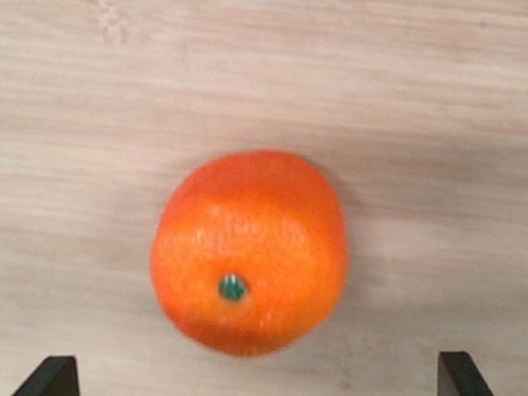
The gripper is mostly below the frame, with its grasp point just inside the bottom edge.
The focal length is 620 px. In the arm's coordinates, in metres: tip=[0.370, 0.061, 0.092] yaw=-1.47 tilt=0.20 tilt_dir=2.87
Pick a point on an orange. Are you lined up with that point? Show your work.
Orange: at (251, 271)
Spot straight below the gripper: (275, 324)
Error right in the image ≈ -0.007 m
Error up in the image ≈ 0.019 m
Image right, in the arm's axes = (cos(yaw), sin(yaw)) = (cos(-1.47), sin(-1.47)) = (0.101, -0.995)
Image up, in the arm's axes = (-sin(yaw), cos(yaw)) = (0.995, 0.101)
Move = error right · image right + error up · image up = -0.007 · (0.101, -0.995) + 0.019 · (0.995, 0.101) = (0.018, 0.009) m
Goal = tip + move = (0.370, 0.061) + (0.018, 0.009) = (0.388, 0.070) m
Length of the move = √(0.018² + 0.009²) = 0.02012 m
Lined up (within 0.02 m)? 0.02012 ≥ 0.02, so no
